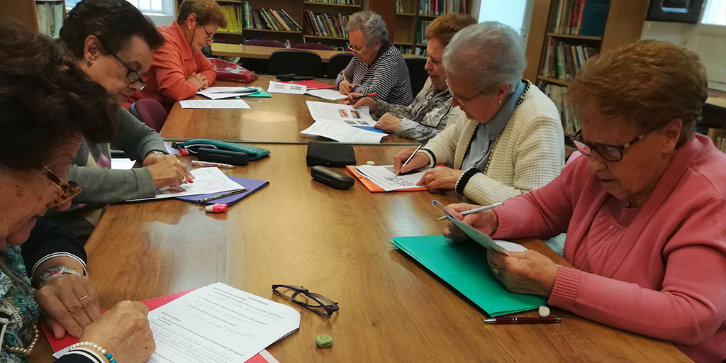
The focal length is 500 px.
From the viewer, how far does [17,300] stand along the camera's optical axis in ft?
2.79

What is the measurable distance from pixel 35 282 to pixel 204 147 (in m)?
0.95

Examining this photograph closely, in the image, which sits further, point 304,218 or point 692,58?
point 304,218

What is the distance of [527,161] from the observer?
165 centimetres

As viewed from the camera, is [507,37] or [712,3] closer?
[507,37]

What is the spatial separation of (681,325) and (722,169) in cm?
34

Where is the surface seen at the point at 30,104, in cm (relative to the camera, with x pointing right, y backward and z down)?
(-48, -72, -11)

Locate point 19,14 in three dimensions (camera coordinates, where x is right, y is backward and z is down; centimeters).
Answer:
(-245, -354, -119)

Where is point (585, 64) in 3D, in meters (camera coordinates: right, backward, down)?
(0.50, -1.12, -0.26)

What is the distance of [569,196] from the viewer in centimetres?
140

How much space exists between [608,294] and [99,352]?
0.93m

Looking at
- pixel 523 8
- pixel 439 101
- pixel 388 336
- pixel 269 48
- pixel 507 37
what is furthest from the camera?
pixel 523 8

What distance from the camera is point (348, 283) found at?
1.09 metres

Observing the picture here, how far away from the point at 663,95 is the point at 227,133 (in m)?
1.74

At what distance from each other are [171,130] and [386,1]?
14.8 ft

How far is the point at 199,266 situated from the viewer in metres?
1.12

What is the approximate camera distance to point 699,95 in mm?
1019

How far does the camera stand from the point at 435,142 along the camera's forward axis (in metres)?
2.13

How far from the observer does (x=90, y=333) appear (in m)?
0.79

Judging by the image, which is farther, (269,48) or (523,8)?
(523,8)

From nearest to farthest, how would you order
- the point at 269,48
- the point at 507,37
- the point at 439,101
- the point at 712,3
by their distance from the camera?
1. the point at 507,37
2. the point at 439,101
3. the point at 712,3
4. the point at 269,48

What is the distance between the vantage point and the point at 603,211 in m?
1.25

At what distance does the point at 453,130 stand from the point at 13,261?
1.64m
